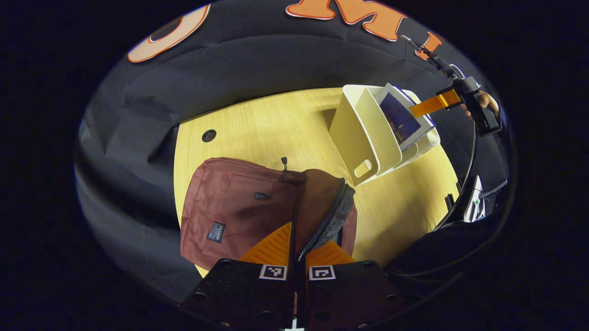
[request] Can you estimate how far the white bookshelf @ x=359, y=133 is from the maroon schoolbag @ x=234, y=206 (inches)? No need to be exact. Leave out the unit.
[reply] 13
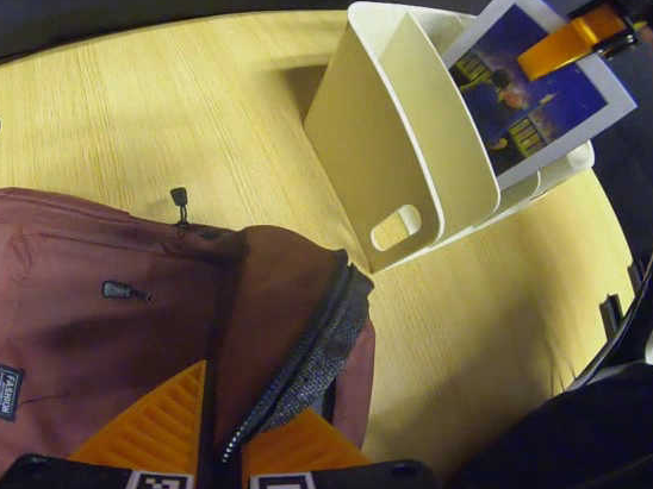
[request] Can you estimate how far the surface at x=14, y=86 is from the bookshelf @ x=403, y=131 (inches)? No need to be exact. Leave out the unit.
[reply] 19
